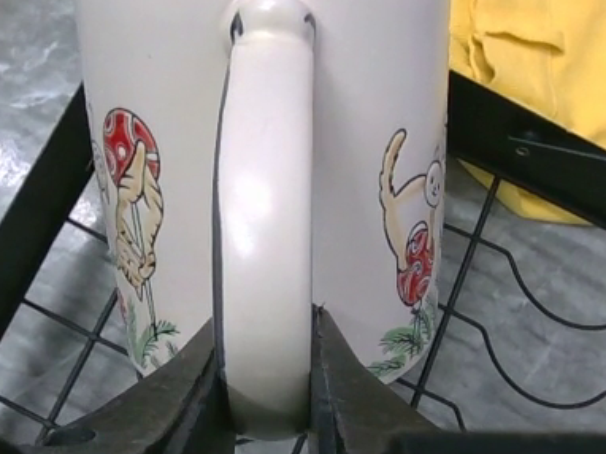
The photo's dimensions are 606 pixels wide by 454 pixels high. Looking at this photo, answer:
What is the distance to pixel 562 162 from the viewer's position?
0.246 meters

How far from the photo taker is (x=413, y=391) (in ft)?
0.901

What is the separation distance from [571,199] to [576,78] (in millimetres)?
61

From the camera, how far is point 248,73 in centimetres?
11.4

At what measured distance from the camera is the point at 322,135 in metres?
0.137

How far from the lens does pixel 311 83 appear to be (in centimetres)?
11.8

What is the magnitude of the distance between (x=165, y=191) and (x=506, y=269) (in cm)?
19.9

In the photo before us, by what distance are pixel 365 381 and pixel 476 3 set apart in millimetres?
237

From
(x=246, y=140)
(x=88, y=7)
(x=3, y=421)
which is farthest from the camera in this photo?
(x=3, y=421)

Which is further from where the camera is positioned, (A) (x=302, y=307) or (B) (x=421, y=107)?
(B) (x=421, y=107)

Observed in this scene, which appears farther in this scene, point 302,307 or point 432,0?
point 432,0

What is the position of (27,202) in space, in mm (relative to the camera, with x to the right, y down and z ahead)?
(-93, -8, 208)

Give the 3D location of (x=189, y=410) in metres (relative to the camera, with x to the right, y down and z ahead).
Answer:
(-0.016, 0.026, 0.086)

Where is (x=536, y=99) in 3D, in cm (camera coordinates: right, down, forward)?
(10.2, -5.5, 27.3)

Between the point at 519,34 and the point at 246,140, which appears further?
the point at 519,34

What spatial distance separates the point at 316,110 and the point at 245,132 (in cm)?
3.1

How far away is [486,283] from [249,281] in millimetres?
209

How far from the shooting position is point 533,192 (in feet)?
0.908

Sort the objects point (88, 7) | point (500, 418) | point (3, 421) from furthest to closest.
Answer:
point (500, 418)
point (3, 421)
point (88, 7)

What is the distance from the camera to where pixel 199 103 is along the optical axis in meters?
0.135

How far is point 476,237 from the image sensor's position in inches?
10.95

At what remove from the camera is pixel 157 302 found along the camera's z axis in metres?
0.160

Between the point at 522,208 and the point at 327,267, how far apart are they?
18.2cm
